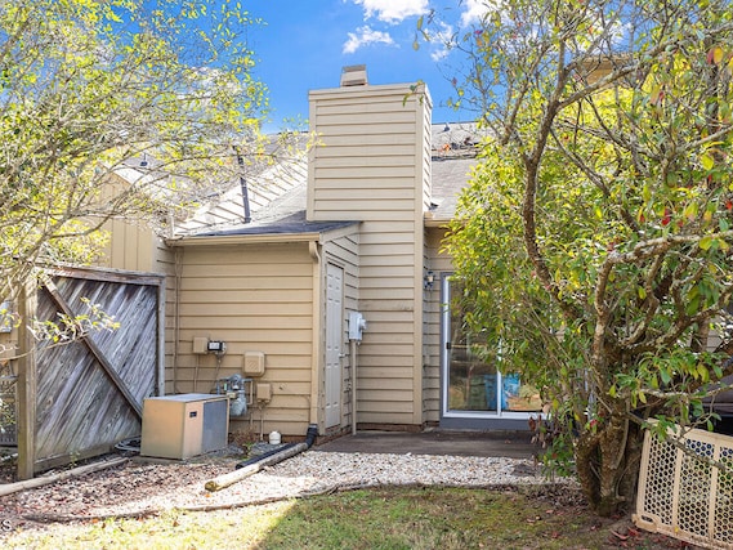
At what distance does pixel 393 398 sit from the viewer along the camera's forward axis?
8.98 meters

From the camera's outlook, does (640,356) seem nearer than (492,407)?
Yes

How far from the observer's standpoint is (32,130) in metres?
4.48

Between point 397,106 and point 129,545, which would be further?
point 397,106

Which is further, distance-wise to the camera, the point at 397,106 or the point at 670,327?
the point at 397,106

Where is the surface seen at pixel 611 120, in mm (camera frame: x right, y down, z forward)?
(1786, -1128, 5226)

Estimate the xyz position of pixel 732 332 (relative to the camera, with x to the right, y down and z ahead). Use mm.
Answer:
(2564, 406, 5003)

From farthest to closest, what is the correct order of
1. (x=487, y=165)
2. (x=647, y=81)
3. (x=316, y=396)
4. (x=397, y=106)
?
(x=397, y=106) → (x=316, y=396) → (x=487, y=165) → (x=647, y=81)

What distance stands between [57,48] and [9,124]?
1.85 feet

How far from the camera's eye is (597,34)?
384 centimetres

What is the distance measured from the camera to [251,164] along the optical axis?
5927mm

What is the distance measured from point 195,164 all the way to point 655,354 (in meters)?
3.33

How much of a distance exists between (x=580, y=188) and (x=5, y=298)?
388 centimetres

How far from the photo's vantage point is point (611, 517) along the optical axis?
4.53 metres

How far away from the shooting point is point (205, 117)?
5.09 metres

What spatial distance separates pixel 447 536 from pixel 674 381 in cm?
166

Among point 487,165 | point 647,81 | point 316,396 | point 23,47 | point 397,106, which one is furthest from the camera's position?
point 397,106

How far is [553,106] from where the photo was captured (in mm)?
3317

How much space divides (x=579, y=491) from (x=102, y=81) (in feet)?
14.3

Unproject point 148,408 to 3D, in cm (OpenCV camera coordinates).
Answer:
(-208, 128, 694)

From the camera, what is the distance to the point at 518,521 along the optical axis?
4680 millimetres

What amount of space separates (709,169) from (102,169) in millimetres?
4137

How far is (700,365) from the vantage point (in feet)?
10.4
